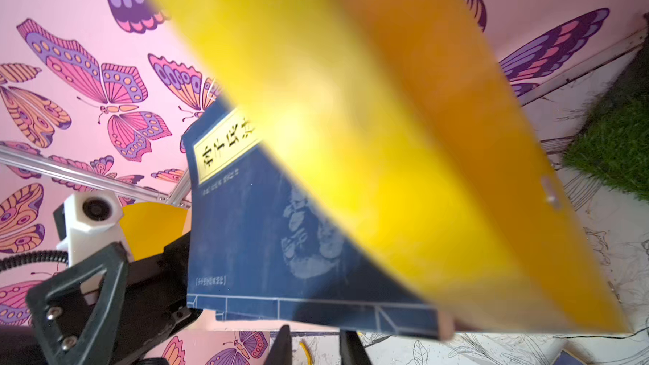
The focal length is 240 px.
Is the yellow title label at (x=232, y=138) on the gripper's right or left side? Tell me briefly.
Horizontally, the yellow title label at (x=232, y=138) is offset from the gripper to the left.
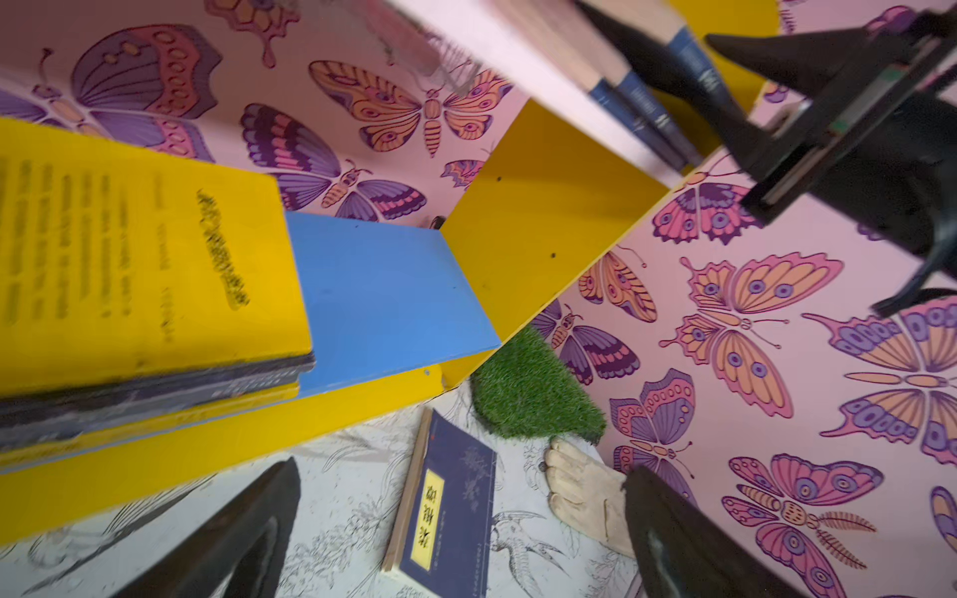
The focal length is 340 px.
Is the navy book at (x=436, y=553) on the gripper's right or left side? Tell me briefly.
Horizontally, the navy book at (x=436, y=553) is offset from the gripper to the left.
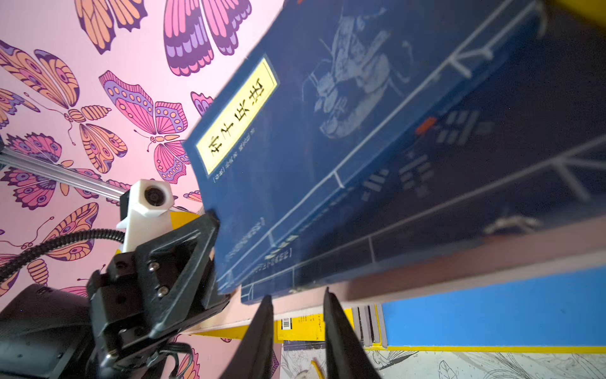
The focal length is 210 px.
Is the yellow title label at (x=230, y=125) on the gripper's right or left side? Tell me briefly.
Horizontally, the yellow title label at (x=230, y=125) is offset from the gripper to the left.
